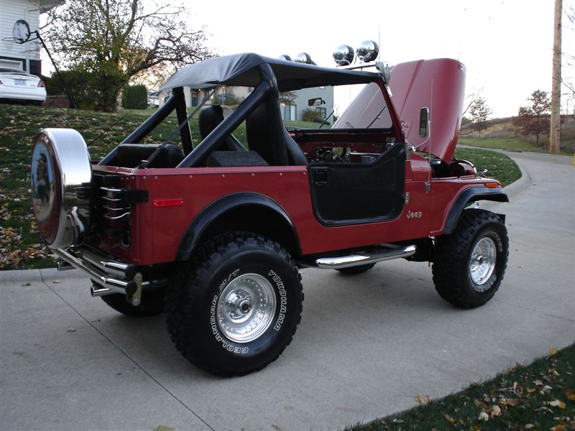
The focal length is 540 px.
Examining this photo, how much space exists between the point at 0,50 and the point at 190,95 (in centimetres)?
2221

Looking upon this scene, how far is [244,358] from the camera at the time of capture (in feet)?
12.1

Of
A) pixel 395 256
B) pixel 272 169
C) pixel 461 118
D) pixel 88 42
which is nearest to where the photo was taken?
pixel 272 169

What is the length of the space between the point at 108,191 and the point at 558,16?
23.0 meters

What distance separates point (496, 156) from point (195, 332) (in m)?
17.2

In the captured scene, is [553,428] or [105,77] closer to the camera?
[553,428]

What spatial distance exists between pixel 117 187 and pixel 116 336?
5.00ft

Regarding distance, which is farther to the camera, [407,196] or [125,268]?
[407,196]

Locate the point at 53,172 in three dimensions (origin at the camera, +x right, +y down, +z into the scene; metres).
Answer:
(-1.49, -0.28, 3.45)

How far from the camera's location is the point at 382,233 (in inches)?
182

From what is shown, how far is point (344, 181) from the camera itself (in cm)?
431

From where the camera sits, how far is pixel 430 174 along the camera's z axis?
4918 mm

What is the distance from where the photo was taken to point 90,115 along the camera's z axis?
552 inches

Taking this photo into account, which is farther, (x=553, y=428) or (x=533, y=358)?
(x=533, y=358)

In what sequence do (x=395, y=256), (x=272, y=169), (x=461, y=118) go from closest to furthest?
(x=272, y=169), (x=395, y=256), (x=461, y=118)

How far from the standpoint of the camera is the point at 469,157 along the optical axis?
666 inches

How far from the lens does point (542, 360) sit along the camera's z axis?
4.05m

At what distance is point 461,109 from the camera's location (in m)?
5.45

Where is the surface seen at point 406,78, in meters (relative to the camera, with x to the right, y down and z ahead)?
(1.25, -1.44, 5.72)

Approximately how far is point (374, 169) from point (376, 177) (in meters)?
0.07

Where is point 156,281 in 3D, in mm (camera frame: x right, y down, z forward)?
(-888, 445, 3678)

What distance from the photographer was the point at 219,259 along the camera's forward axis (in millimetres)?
3527

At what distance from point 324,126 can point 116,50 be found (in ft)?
52.1
